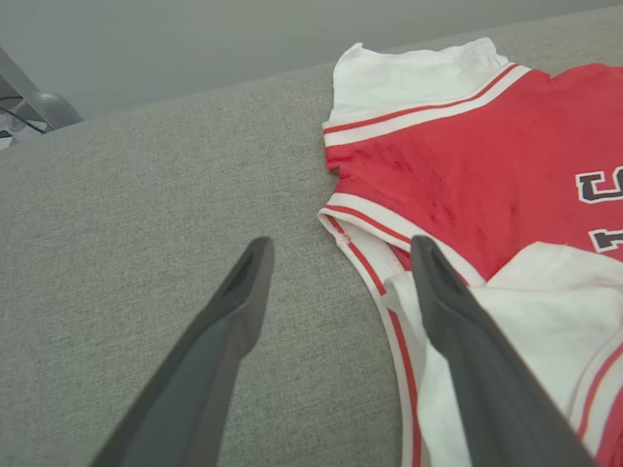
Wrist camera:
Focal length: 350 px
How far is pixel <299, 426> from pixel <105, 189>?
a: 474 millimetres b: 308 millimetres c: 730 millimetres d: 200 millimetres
d: 200 millimetres
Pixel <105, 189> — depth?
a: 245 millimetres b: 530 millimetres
a: 245 millimetres
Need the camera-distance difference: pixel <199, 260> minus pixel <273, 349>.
28 millimetres
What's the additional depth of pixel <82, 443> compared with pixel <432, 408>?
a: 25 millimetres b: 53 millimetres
a: 25 millimetres
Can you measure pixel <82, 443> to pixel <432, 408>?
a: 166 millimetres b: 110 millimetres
a: 166 millimetres
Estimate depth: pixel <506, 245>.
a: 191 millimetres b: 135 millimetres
a: 191 millimetres
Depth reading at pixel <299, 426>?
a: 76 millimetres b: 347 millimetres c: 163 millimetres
c: 163 millimetres
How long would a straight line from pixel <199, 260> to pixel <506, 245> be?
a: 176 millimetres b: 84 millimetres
a: 176 millimetres
